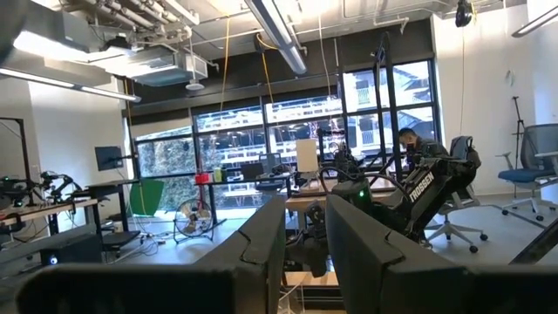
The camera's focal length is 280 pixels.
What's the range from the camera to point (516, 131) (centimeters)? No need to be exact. Roughly 346 centimeters from the viewpoint.
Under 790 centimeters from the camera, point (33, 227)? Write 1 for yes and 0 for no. 1
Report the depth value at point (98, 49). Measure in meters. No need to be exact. The camera is 3.34 meters from point (98, 49).
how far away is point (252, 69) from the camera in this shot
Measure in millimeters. Somewhere near 4612 millimeters.
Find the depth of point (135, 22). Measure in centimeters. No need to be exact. I'd say 326 centimeters.
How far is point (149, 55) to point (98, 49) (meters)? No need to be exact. It's about 0.69 meters.
